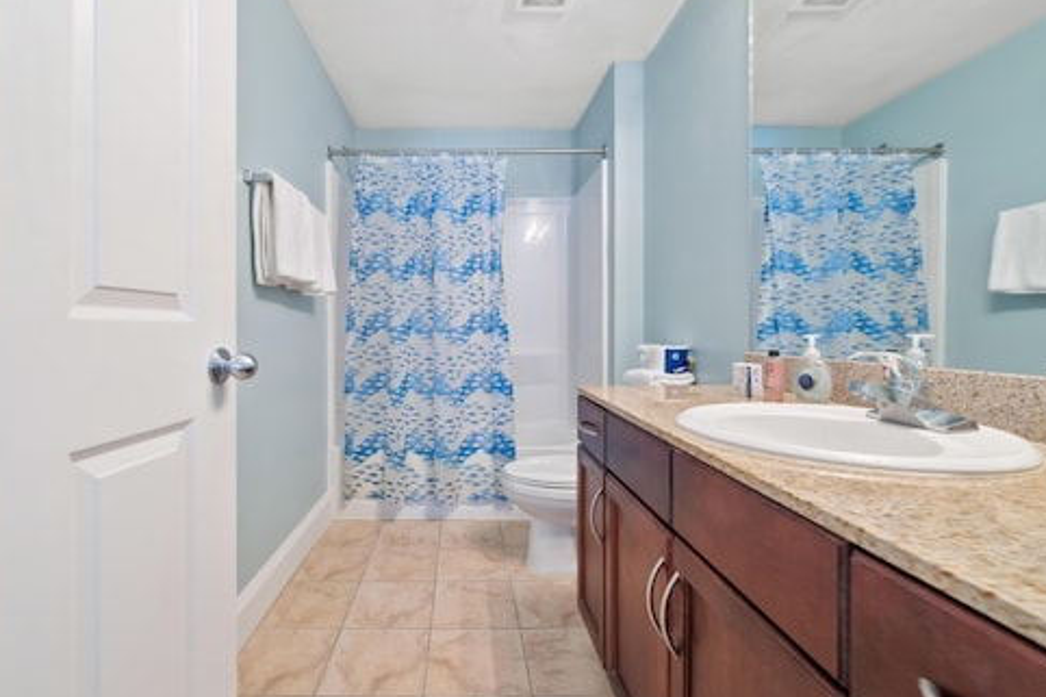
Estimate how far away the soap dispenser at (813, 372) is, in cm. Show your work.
Edge pixels: (816, 334), (809, 402)
Physical span ≈ 16.3 cm
Apparent span = √((816 − 809)² + (402 − 334)²) = 68 px
Focal length ≈ 470 px
Depth = focal length × physical span ÷ apparent span = 470 × 16.3 ÷ 68 = 112.7 cm
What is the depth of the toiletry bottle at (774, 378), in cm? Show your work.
Edge pixels: (774, 349), (774, 401)
Physical span ≈ 13.6 cm
Apparent span = 401 − 349 = 52 px
Depth = focal length × physical span ÷ apparent span = 470 × 13.6 ÷ 52 = 122.9 cm
